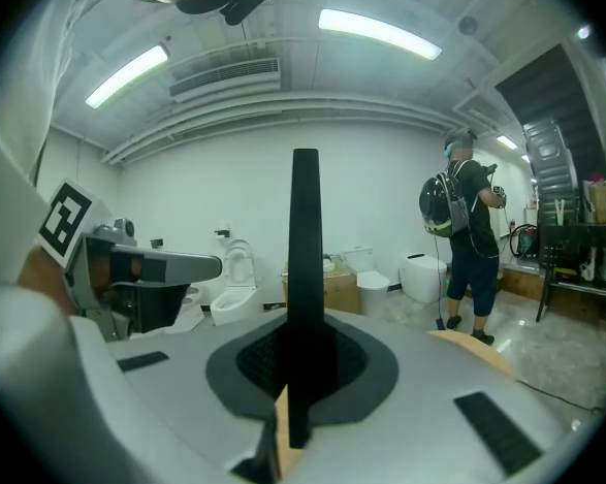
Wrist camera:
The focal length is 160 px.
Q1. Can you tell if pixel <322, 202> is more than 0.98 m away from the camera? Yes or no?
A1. yes

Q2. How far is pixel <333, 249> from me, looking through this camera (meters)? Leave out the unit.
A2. 1.89

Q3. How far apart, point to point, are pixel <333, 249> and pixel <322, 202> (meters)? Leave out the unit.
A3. 0.59

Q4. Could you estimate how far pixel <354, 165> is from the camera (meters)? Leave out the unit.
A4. 1.81

